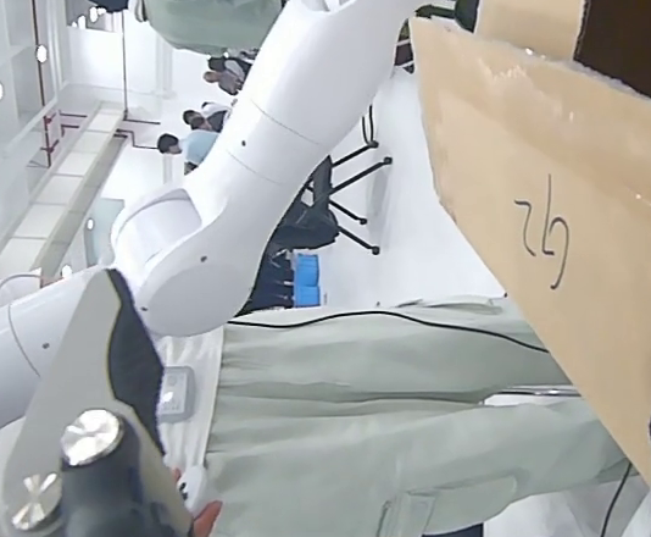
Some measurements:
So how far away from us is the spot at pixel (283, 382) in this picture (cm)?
79.0 cm.
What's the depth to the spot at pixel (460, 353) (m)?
0.797 m.
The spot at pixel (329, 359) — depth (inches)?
31.4 in.
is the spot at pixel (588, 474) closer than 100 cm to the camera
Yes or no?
Yes.
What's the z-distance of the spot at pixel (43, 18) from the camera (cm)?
624.6 cm.
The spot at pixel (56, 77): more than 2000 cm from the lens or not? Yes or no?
No.
